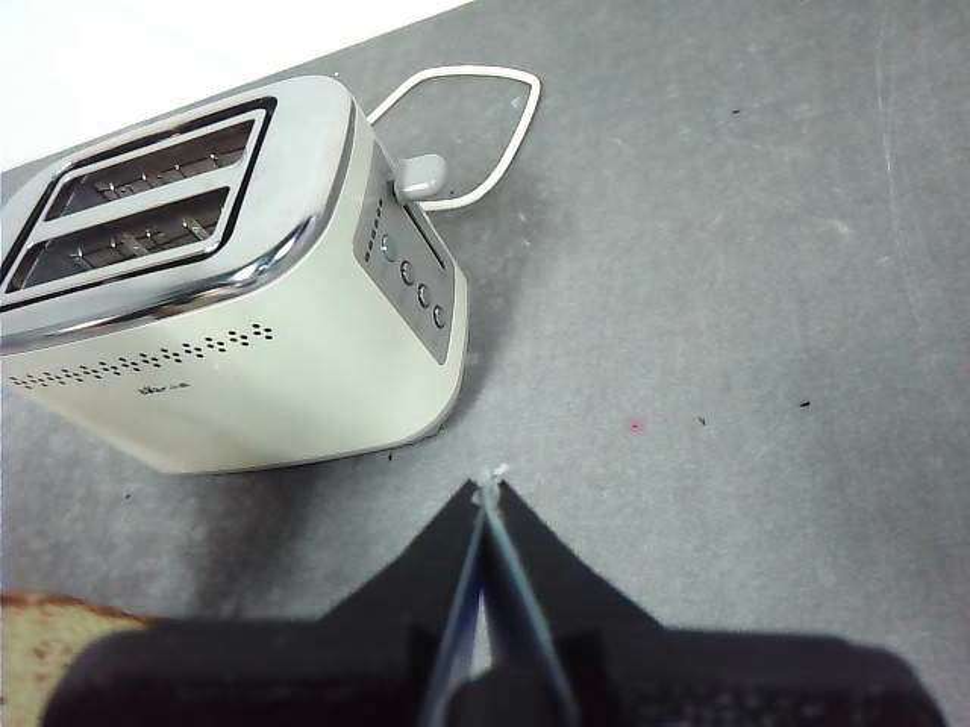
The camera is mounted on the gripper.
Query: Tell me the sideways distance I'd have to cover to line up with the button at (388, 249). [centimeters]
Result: Left: 5.6 cm.
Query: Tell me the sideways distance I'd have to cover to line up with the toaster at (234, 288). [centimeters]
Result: Left: 11.5 cm.
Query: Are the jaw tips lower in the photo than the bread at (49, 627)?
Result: No.
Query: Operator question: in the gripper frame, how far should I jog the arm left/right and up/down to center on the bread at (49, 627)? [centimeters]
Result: Left: 14.9 cm and down: 9.3 cm.
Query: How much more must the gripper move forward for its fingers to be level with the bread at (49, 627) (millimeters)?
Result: 66 mm.
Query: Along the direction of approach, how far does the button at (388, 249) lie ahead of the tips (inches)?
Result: 9.4 in.
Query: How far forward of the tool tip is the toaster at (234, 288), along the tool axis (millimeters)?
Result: 178 mm.
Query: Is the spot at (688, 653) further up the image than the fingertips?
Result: No.
